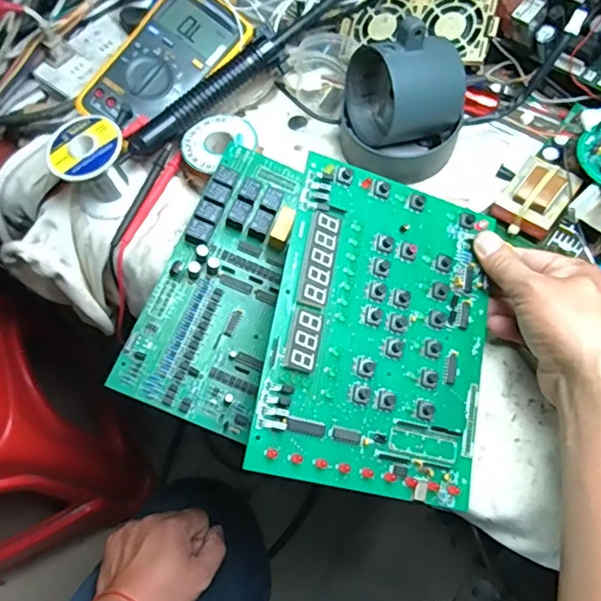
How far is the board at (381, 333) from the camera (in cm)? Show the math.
Opposite edges: (407, 185), (350, 490)
Real span: about 21.2 cm
Span in pixels = sqrt((407 - 350)^2 + (490 - 185)^2) = 310 px
Focal length: about 550 px
Distance = focal length * real span / span in pixels = 550 * 21.2 / 310 = 37.6 cm
